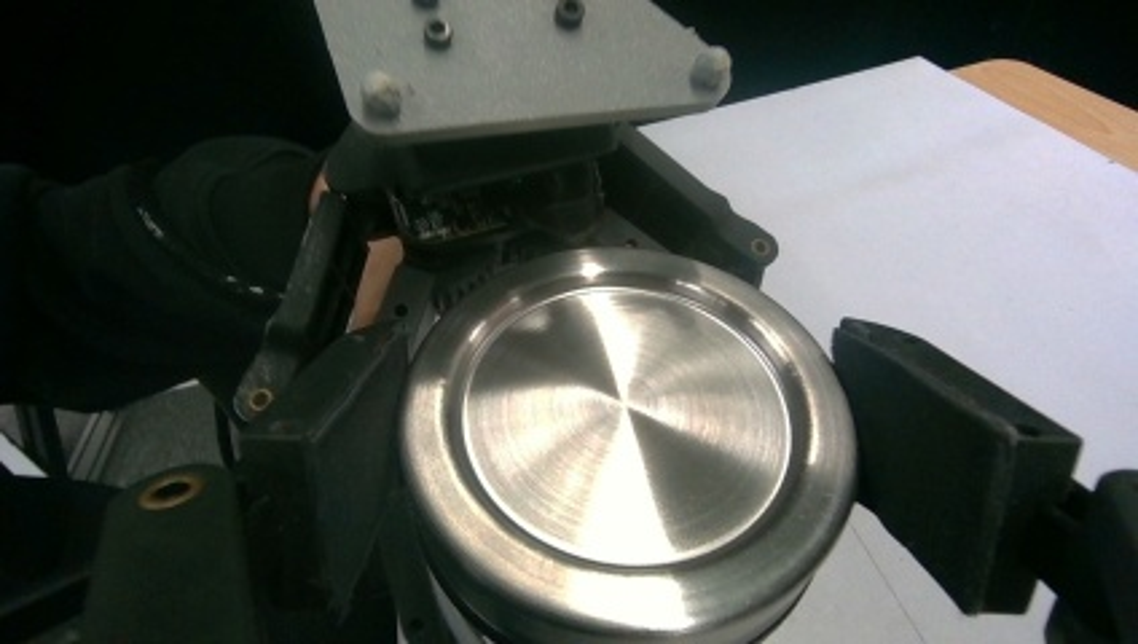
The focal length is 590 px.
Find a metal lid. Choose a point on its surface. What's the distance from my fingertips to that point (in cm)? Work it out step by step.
Where the fingertips would meet: at (614, 355), depth: about 11.2 cm
Metal lid: at (629, 430), depth: about 7.8 cm
Forward = object depth - fingertip depth = 7.8 - 11.2 = -3.4 cm
Right of the fingertips: about -0.1 cm
Down from the fingertips: about 0.8 cm
Distance = sqrt(forward^2 + right^2 + down^2) = sqrt((-3.4)^2 + (-0.1)^2 + 0.8^2) = 3.5 cm
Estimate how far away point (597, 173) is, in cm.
13.9
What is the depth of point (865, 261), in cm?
36.0
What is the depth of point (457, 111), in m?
0.09
